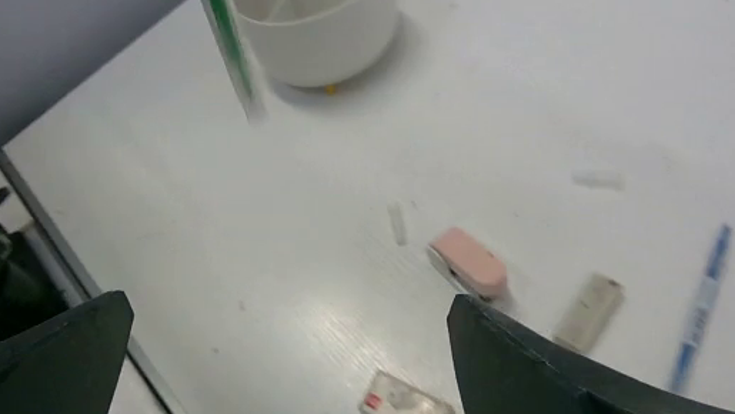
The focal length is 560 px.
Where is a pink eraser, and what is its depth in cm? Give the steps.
Pixel: (458, 250)
Opposite edges: (458, 279), (483, 245)
Size in the image = √((483 − 458)² + (279 − 245)²) = 42 px
Physical size ≈ 2.8 cm
Distance = focal length × physical size / size in the image = 560 × 2.8 / 42 = 37.3 cm
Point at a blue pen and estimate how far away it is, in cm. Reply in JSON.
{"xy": [705, 296], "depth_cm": 34.9}
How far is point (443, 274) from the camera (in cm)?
41.0
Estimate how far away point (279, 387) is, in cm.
40.4
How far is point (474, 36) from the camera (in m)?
0.526
